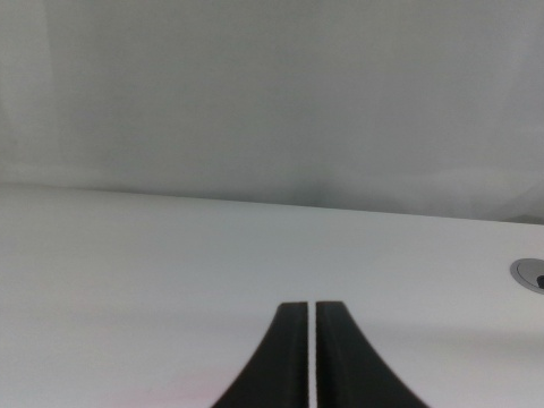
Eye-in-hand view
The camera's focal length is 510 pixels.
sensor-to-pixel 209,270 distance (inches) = 18
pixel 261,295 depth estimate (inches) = 17
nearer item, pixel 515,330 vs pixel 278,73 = pixel 515,330
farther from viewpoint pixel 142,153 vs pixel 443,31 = pixel 142,153
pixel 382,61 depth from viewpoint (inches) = 20
